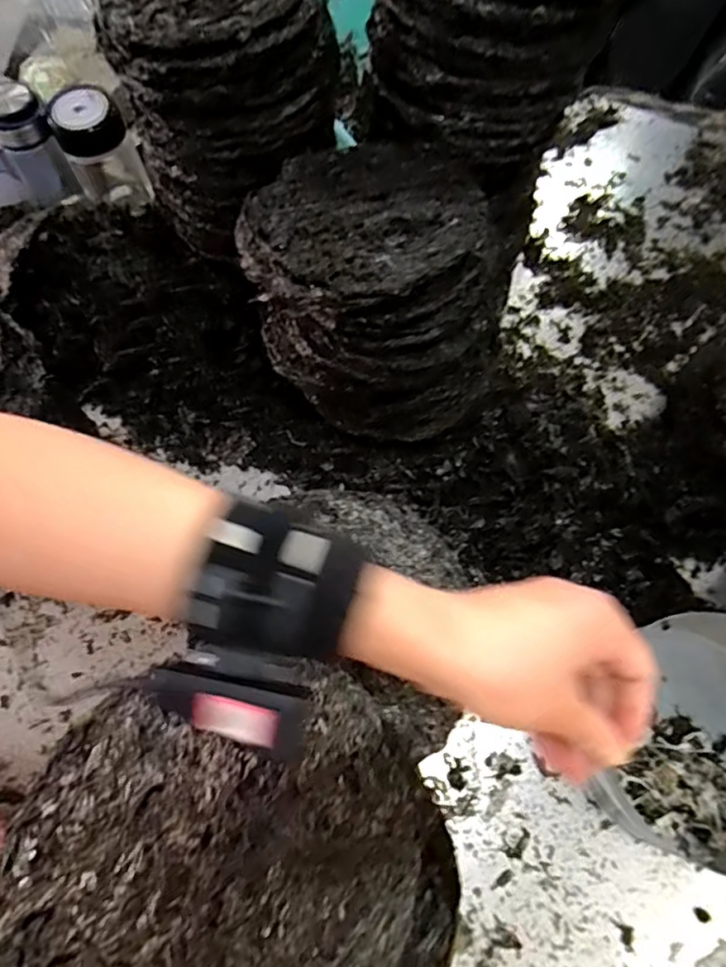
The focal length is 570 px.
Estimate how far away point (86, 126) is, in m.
0.607
